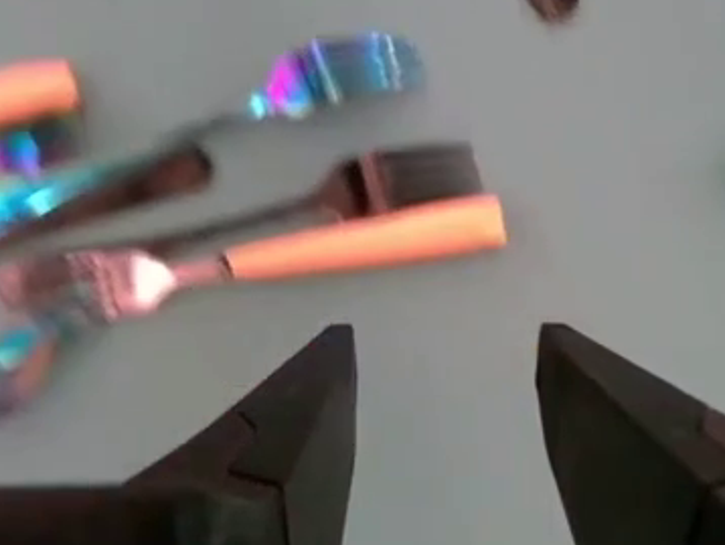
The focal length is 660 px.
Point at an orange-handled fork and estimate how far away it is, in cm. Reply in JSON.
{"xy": [339, 242], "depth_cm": 26.4}
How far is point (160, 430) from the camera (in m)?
0.268
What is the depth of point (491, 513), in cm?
25.9
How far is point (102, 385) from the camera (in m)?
0.271
